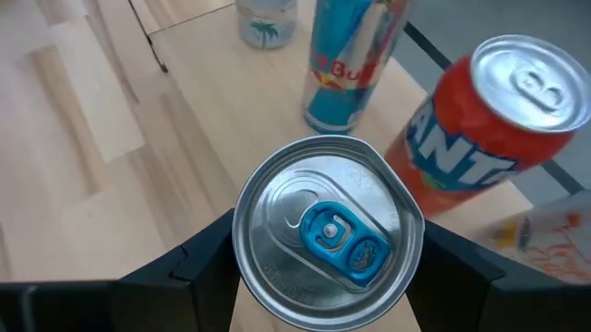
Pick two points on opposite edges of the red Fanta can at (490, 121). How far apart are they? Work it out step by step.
Actual span ≈ 6.1 cm
Endpoints: (451, 66), (524, 170)
Span in the image = sqrt((524 - 451)^2 + (170 - 66)^2) = 127 px
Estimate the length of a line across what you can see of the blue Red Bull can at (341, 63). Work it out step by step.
Actual span ≈ 4.8 cm
Endpoints: (309, 59), (382, 69)
Span in the image = sqrt((382 - 309)^2 + (69 - 59)^2) = 74 px
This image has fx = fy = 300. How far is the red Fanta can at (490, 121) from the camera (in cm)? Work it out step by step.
Distance from the camera = focal length * actual span / span in the image = 300 * 6.1 / 127 = 14.4 cm
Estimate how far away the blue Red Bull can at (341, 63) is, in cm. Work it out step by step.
Distance from the camera = focal length * actual span / span in the image = 300 * 4.8 / 74 = 19.5 cm
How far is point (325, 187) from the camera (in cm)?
8.7
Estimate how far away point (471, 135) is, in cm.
13.8
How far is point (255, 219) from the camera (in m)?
0.08
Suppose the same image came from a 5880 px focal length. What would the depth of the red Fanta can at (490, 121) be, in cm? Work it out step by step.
Distance from the camera = focal length * actual span / span in the image = 5880 * 6.1 / 127 = 282.4 cm
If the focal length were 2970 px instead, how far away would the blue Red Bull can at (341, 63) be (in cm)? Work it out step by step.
Distance from the camera = focal length * actual span / span in the image = 2970 * 4.8 / 74 = 192.6 cm
